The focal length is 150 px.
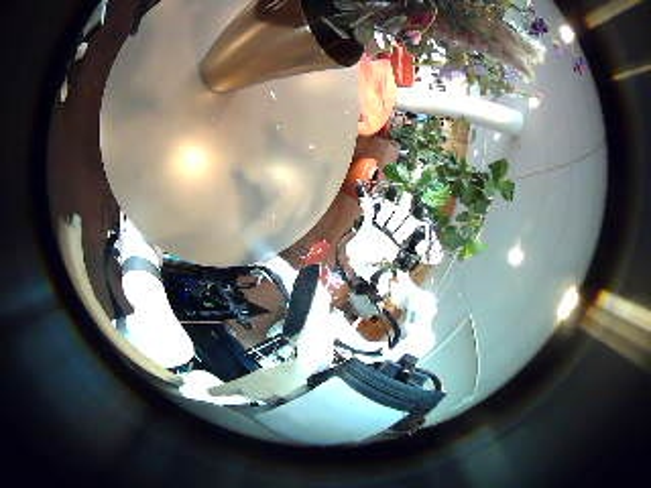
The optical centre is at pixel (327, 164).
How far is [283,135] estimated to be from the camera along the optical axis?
1.482ft

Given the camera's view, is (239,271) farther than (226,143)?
Yes

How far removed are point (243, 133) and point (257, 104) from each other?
0.268 feet

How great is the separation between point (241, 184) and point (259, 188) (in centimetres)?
6.0

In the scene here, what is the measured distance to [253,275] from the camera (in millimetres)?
519

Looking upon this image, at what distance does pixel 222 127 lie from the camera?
30.1 centimetres

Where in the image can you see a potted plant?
(452, 188)

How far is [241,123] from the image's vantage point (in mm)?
336

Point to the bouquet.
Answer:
[418,21]

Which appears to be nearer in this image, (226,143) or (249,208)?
(226,143)

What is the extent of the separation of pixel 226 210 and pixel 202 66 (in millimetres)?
342

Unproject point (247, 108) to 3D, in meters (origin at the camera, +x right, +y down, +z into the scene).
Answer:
(-0.198, -0.138, 0.339)

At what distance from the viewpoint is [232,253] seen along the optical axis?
0.382 meters

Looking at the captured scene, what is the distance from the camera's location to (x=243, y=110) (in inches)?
13.07

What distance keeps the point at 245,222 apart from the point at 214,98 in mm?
340

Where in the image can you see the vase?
(275,45)

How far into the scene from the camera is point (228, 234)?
1.196ft

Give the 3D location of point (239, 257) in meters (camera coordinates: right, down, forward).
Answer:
(-0.283, 0.296, 0.400)

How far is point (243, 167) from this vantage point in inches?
14.52
